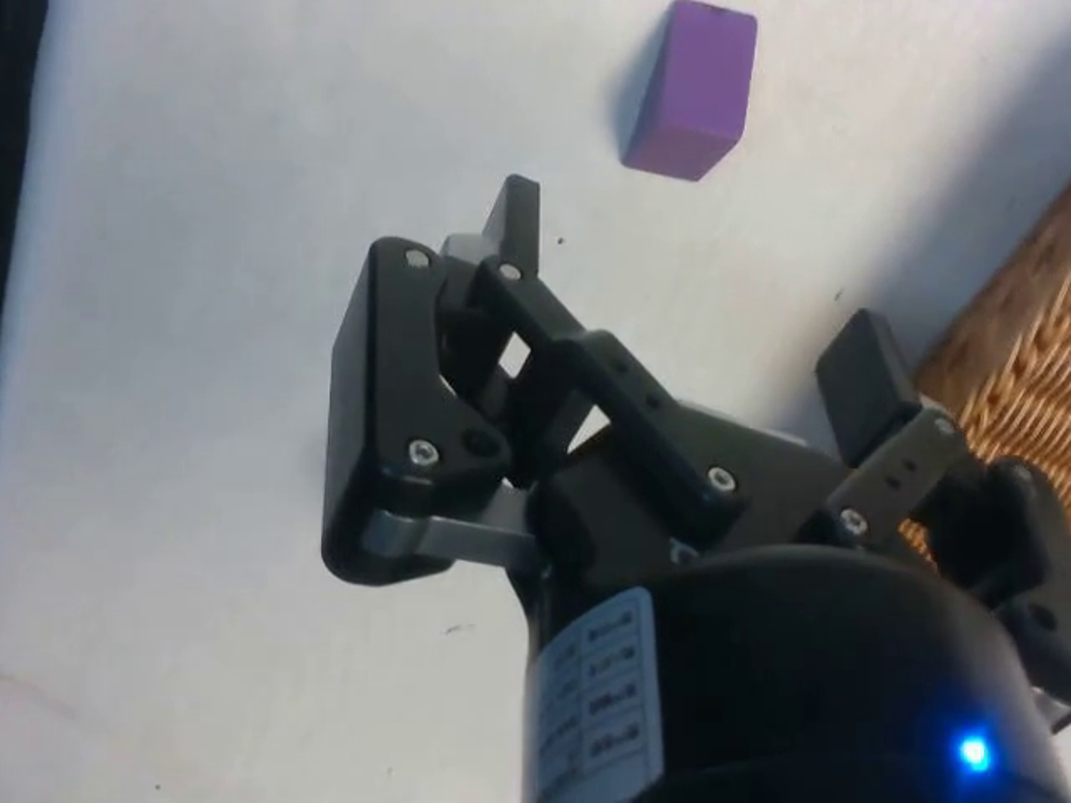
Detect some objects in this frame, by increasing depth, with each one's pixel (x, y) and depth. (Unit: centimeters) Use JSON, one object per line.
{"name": "purple block", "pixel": [693, 109], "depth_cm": 33.1}
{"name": "brown wicker basket", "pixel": [1003, 367], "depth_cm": 34.7}

